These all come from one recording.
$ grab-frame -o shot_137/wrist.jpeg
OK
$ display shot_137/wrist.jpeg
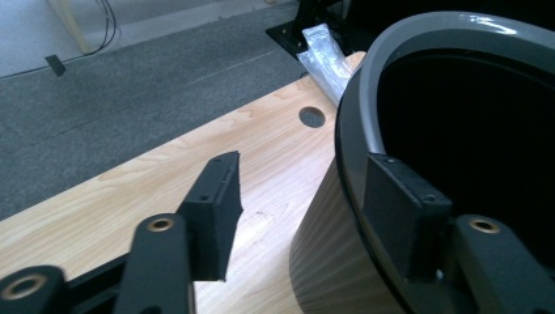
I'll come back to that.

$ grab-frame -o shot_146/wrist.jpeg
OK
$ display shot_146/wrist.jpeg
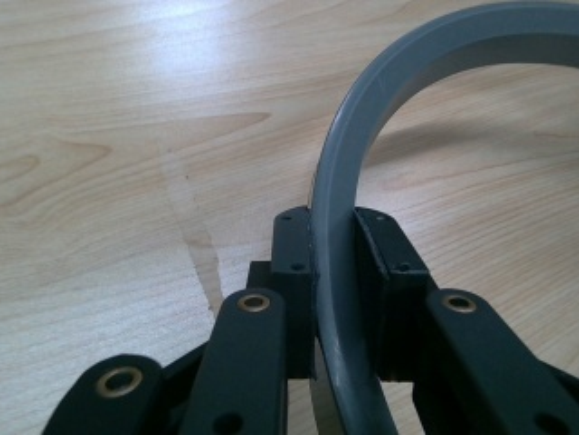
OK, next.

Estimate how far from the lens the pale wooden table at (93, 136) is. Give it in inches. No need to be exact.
6
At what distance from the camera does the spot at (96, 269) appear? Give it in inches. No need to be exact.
5
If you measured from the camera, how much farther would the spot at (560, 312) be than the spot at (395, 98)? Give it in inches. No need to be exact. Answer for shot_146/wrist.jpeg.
2
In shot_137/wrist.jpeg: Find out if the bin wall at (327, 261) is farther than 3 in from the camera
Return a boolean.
True
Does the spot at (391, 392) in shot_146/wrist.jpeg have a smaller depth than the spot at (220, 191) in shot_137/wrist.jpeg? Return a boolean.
False
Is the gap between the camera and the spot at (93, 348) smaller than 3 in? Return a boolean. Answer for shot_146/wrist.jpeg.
False
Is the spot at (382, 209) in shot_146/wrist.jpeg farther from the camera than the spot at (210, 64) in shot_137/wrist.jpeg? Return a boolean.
False
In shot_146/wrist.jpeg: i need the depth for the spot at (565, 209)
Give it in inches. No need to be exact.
8
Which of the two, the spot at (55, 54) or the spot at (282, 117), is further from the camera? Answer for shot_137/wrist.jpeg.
spot at (55, 54)
